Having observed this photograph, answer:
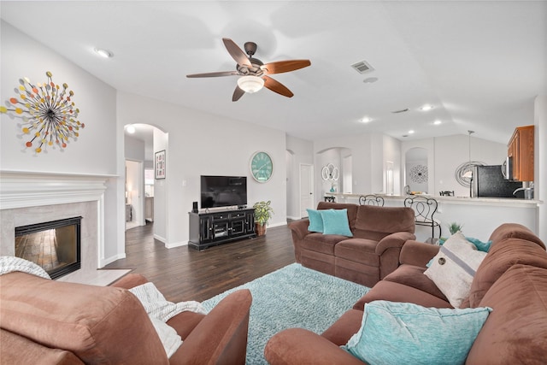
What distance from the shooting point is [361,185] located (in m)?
6.96

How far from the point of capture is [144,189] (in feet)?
22.4

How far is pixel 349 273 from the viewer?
2729 millimetres

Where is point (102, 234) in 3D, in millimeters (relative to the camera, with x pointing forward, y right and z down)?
(3357, -2564, 784)

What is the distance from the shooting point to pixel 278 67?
92.5 inches

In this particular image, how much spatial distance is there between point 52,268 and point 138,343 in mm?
3216

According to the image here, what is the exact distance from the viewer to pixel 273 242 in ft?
15.4

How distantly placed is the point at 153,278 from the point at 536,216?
516 centimetres

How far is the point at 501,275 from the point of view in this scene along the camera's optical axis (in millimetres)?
1008

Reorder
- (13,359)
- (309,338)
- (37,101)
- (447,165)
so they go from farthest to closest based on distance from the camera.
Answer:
1. (447,165)
2. (37,101)
3. (309,338)
4. (13,359)

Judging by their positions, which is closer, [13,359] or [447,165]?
[13,359]

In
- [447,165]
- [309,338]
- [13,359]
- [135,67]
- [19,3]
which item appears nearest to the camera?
[13,359]

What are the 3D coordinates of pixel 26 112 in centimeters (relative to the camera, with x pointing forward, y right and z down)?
(241, -266, -76)

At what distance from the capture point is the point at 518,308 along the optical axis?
0.68 m

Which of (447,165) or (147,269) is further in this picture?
(447,165)

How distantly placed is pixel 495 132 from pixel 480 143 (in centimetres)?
193

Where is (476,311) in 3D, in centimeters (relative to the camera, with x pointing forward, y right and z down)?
(77, 70, 45)

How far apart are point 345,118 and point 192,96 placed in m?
3.49

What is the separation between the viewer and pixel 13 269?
2.37ft

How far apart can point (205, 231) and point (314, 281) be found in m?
2.39

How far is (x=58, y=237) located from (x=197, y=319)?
279 centimetres

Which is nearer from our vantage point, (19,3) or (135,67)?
(19,3)

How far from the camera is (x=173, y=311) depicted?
1350mm
